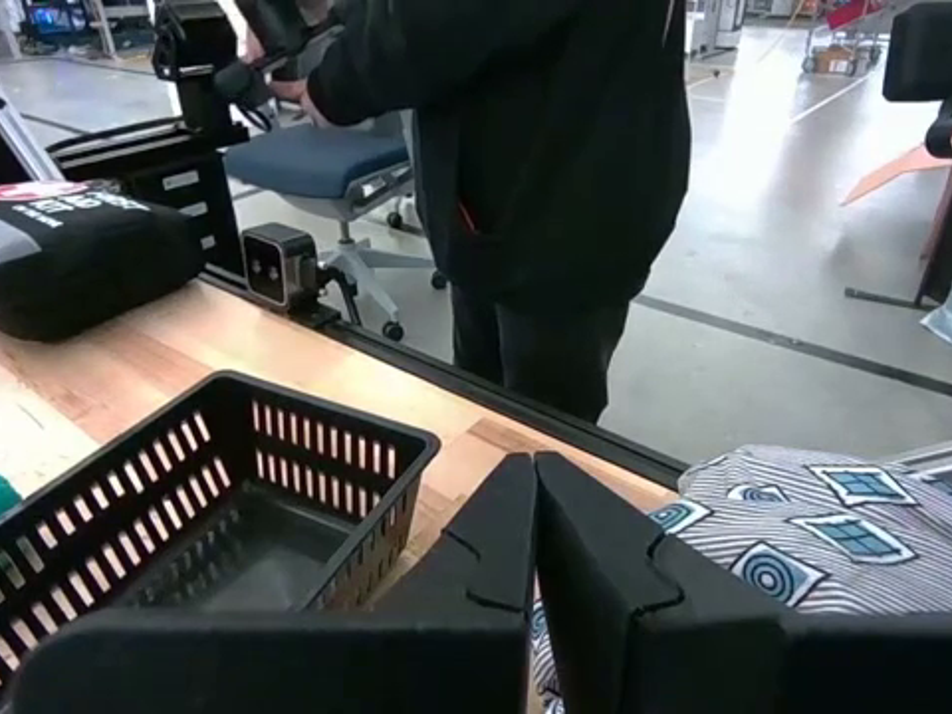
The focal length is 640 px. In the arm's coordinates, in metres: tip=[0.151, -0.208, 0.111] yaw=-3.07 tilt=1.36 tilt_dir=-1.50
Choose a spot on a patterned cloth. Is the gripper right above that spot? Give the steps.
Patterned cloth: at (855, 536)
Spot straight below the gripper: below the image
Error right in the image ≈ 0.094 m
Error up in the image ≈ 0.040 m
Image right, in the arm's axes = (cos(yaw), sin(yaw)) = (cos(-3.07), sin(-3.07)) = (-0.997, -0.072)
Image up, in the arm's axes = (-sin(yaw), cos(yaw)) = (0.072, -0.997)
Move = error right × image right + error up × image up = 0.094 × (-0.997, -0.072) + 0.040 × (0.072, -0.997) = (-0.091, -0.047) m
Goal = tip + move = (0.151, -0.208) + (-0.091, -0.047) = (0.060, -0.255) m
Distance to move = √((-0.091)² + (-0.047)²) = 0.102 m
Lined up (within 0.02 m)? 0.102 ≥ 0.02, so no
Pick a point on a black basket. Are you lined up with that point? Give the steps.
Black basket: at (238, 506)
Spot straight below the gripper: below the image
Error right in the image ≈ -0.114 m
Error up in the image ≈ 0.118 m
Image right, in the arm's axes = (cos(yaw), sin(yaw)) = (cos(-3.07), sin(-3.07)) = (-0.997, -0.072)
Image up, in the arm's axes = (-sin(yaw), cos(yaw)) = (0.072, -0.997)
Move = error right × image right + error up × image up = -0.114 × (-0.997, -0.072) + 0.118 × (0.072, -0.997) = (0.122, -0.109) m
Goal = tip + move = (0.151, -0.208) + (0.122, -0.109) = (0.273, -0.317) m
Distance to move = √(0.122² + (-0.109)²) = 0.164 m
Lined up (within 0.02 m)? 0.164 ≥ 0.02, so no
